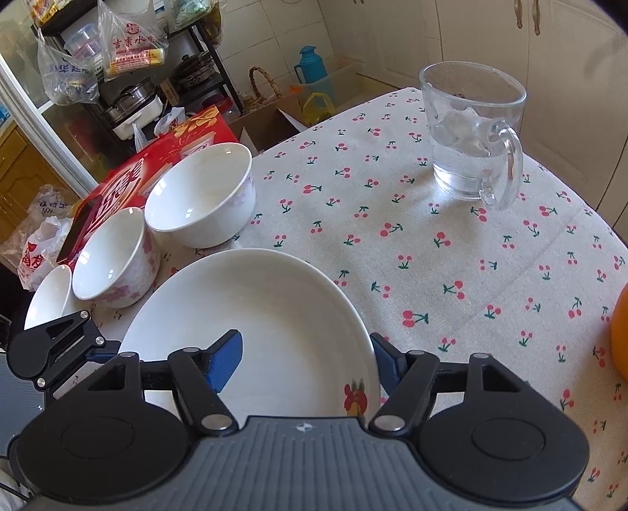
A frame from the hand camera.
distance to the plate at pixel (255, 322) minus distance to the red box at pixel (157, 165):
-30.3 centimetres
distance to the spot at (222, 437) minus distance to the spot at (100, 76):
-71.6 centimetres
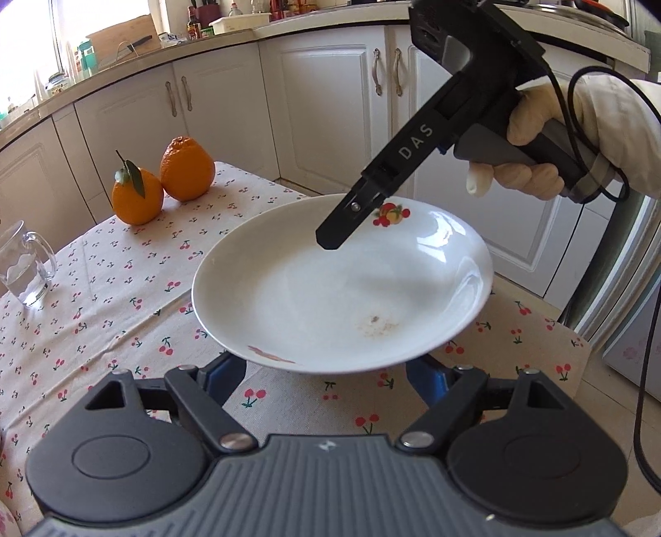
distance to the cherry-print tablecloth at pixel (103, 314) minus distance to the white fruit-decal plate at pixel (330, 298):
6.4 centimetres
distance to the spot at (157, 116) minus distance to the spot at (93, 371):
67.1 centimetres
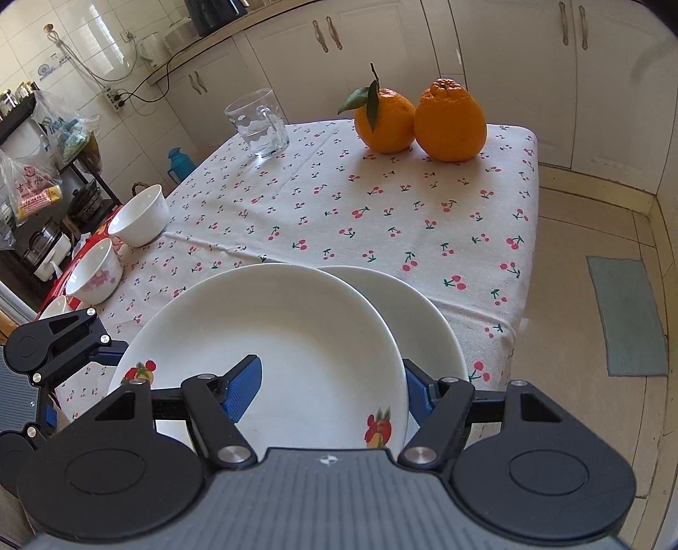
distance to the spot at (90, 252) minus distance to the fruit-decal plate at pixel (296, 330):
22.8 centimetres
